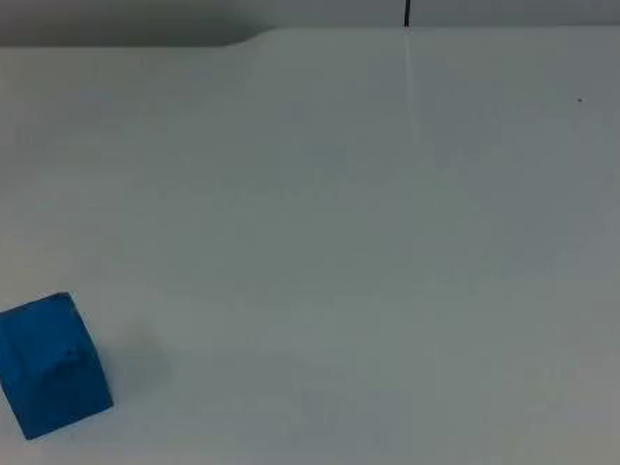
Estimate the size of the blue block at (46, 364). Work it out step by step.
True size ≈ 6.8 cm
Endpoints: (23, 305), (70, 422)
Apparent size = sqrt((70 - 23)^2 + (422 - 305)^2) = 126 px
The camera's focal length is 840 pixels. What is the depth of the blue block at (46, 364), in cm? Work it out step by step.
Distance from the camera = focal length * true size / apparent size = 840 * 6.8 / 126 = 45.3 cm
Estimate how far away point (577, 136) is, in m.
0.63
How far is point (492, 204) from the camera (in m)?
0.58
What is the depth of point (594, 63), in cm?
69.4
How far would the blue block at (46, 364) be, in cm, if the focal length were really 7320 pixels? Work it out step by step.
Distance from the camera = focal length * true size / apparent size = 7320 * 6.8 / 126 = 395.0 cm
